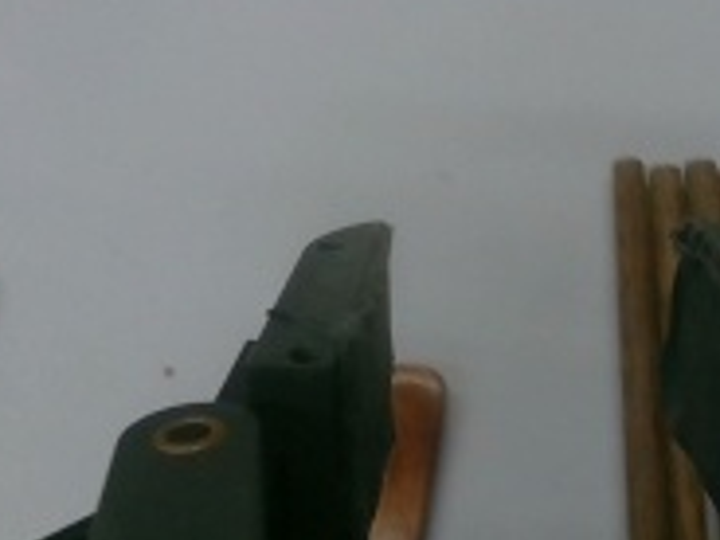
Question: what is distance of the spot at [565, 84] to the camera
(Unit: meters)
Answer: 0.201 metres.

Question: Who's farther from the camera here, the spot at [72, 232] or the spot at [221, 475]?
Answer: The spot at [72, 232].

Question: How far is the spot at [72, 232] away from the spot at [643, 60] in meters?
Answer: 0.142 metres.

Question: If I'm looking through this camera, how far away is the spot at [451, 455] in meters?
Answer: 0.164 metres.

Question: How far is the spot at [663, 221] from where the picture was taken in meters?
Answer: 0.171 metres.

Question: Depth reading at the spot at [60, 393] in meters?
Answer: 0.187 metres.

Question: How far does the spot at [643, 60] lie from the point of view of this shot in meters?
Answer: 0.200 metres.

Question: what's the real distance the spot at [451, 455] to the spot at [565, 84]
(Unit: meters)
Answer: 0.095 metres.

